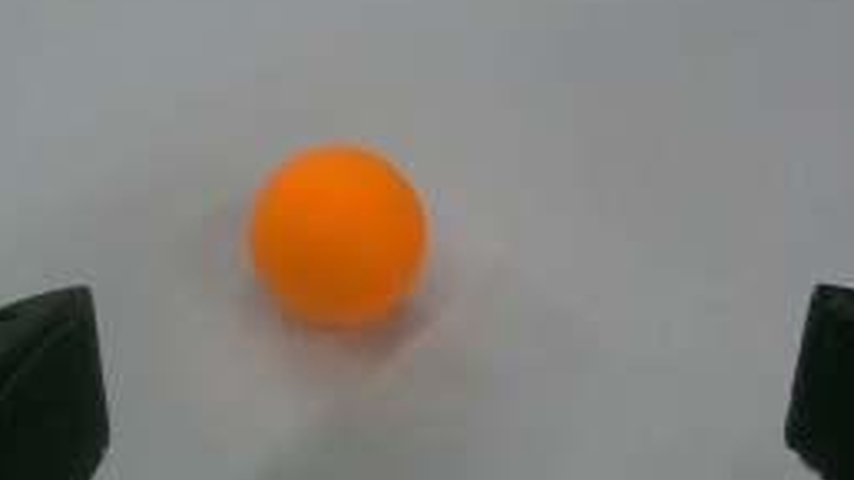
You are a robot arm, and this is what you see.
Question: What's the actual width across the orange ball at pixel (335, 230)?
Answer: roughly 38 millimetres

